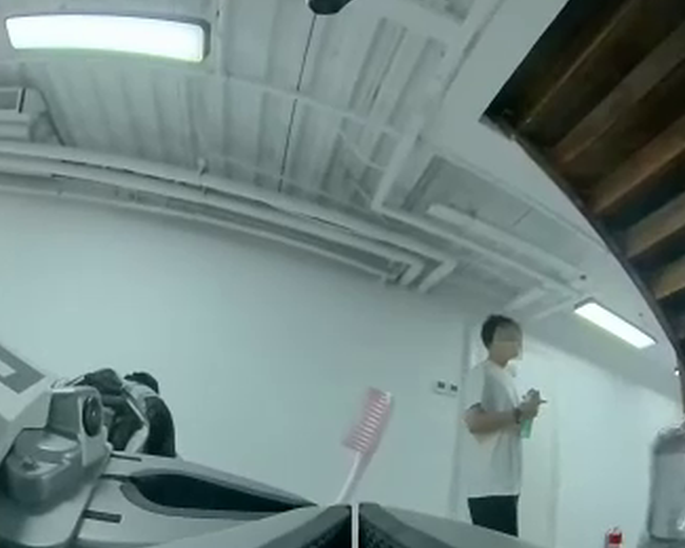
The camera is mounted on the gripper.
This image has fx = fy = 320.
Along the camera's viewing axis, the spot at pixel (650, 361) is 277 cm out.
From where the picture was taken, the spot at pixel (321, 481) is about 157 cm away.
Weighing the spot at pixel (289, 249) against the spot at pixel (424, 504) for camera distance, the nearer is the spot at pixel (424, 504).
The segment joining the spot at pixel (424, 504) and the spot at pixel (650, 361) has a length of 336 cm.
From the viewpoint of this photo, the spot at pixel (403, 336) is 215 cm away.
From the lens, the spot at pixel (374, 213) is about 202 cm away.
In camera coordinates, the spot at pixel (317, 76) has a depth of 155 cm.
